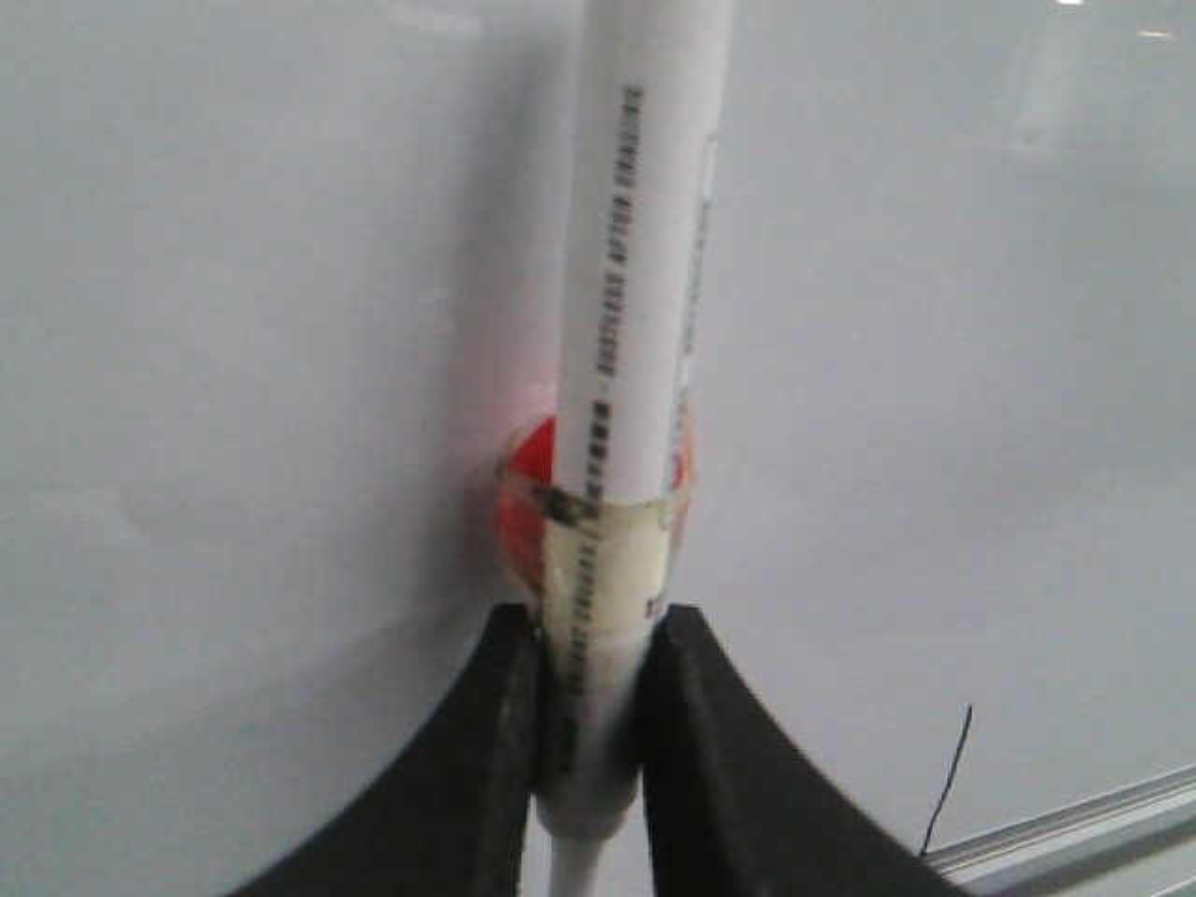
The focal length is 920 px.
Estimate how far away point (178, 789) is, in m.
0.12
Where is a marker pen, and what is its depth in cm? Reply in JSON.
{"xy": [654, 55], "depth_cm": 8.9}
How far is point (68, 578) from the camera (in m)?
0.11
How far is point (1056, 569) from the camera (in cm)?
20.2
